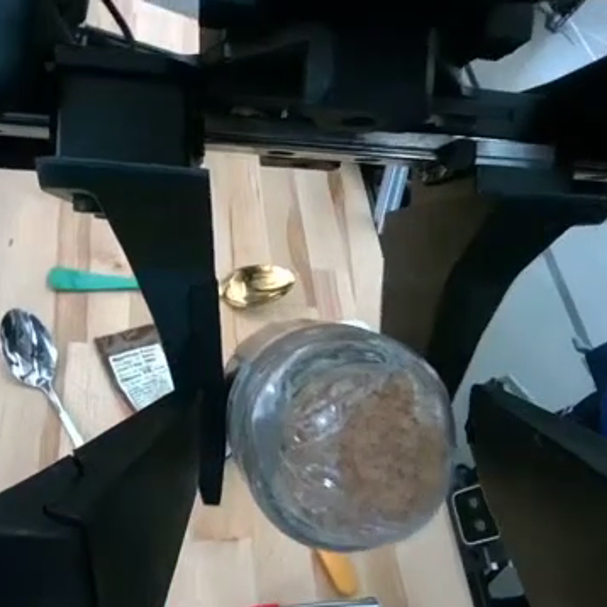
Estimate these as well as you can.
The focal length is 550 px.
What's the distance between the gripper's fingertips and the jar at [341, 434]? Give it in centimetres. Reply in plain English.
Straight-line range from the fingertips to the jar at [341, 434]: 2.1 centimetres.
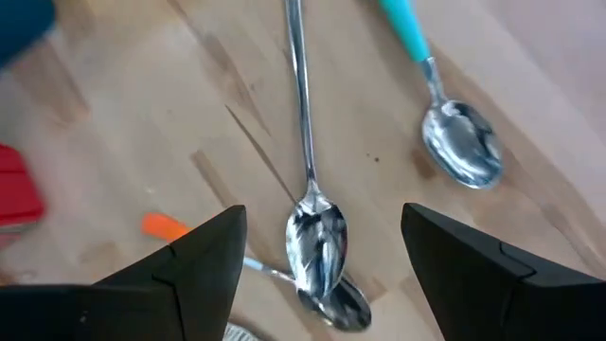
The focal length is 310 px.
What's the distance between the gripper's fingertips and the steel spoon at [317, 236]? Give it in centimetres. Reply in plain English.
Straight-line range from the fingertips to the steel spoon at [317, 236]: 8.6 centimetres.
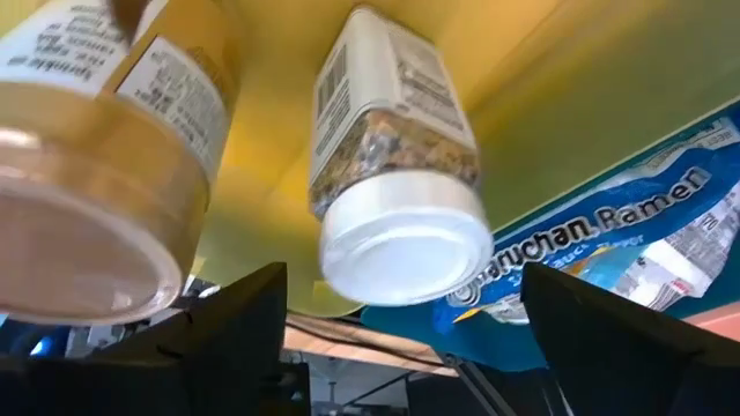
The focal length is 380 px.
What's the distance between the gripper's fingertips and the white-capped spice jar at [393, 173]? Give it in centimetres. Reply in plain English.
Straight-line range from the fingertips to the white-capped spice jar at [393, 173]: 3.1 centimetres.
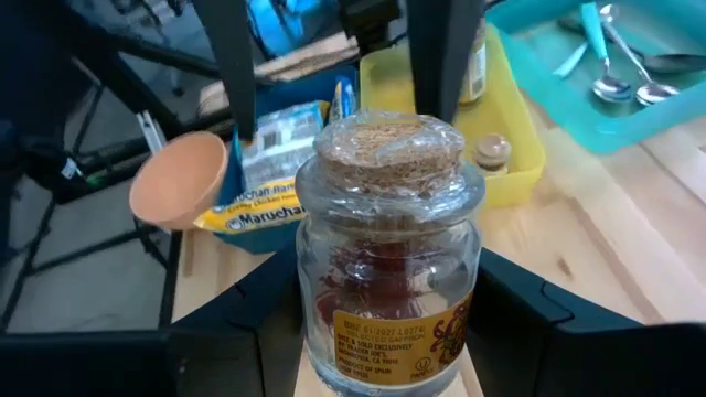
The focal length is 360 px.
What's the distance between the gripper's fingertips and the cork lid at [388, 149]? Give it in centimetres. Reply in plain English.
Straight-line range from the fingertips to the cork lid at [388, 149]: 5.2 centimetres.
